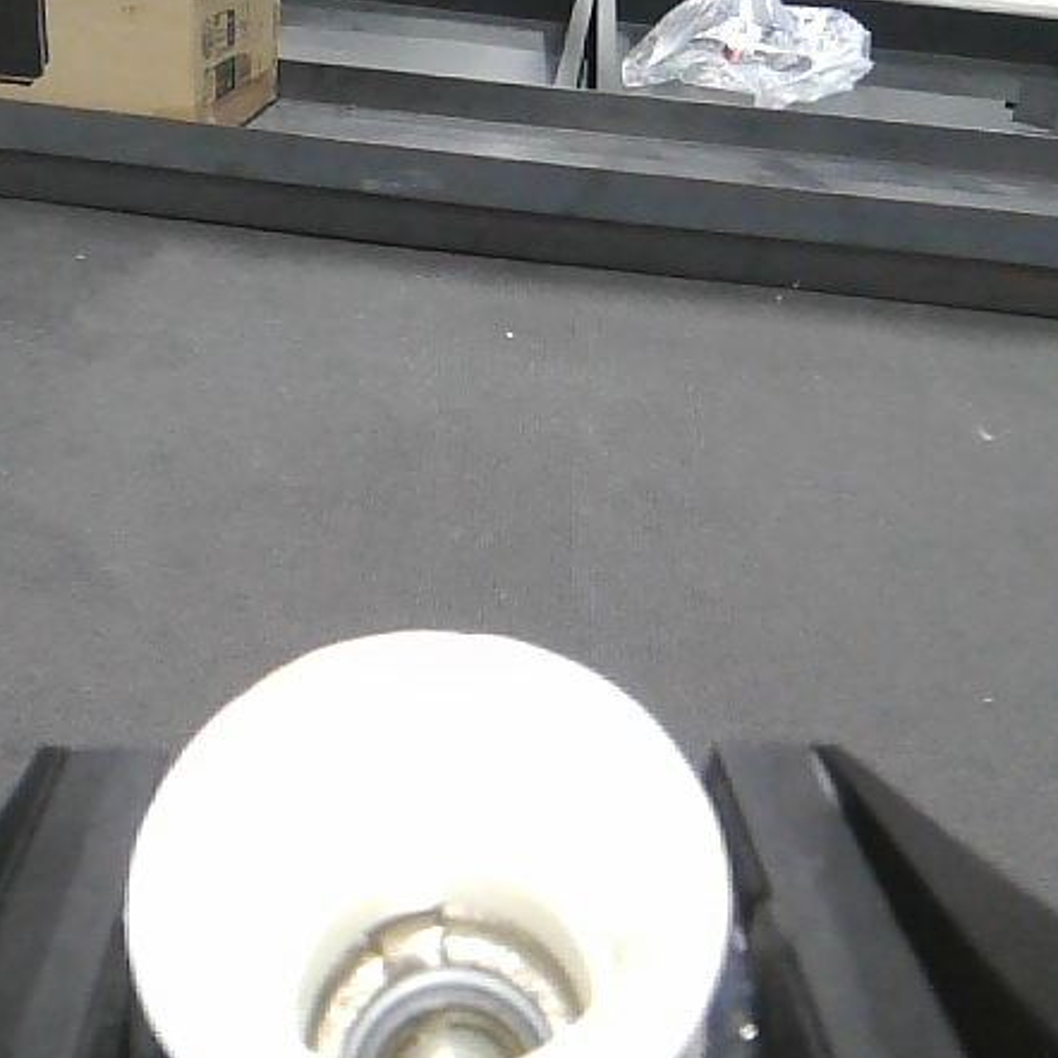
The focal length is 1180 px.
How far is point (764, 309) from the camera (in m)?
0.873
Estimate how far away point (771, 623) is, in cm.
60.2
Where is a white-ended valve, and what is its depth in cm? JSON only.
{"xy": [391, 740], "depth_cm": 11.2}
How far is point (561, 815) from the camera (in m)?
0.107
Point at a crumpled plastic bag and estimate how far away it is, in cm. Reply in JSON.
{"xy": [748, 37], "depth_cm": 146.7}
